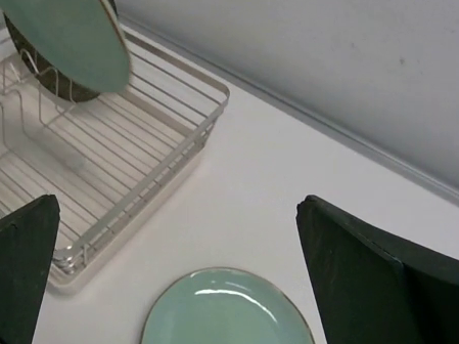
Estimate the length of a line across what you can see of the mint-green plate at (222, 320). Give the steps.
Actual span: about 18.8 cm
Edges: (144, 327), (308, 327)
Apparent span = 308 - 144 = 164 px
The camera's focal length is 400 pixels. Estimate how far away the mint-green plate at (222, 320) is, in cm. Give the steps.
Distance = focal length * actual span / apparent span = 400 * 18.8 / 164 = 45.9 cm
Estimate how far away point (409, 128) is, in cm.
67.4
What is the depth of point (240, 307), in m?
0.48
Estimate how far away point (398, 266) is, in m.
0.08
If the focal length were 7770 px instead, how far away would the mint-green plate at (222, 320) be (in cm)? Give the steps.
Distance = focal length * actual span / apparent span = 7770 * 18.8 / 164 = 890.7 cm
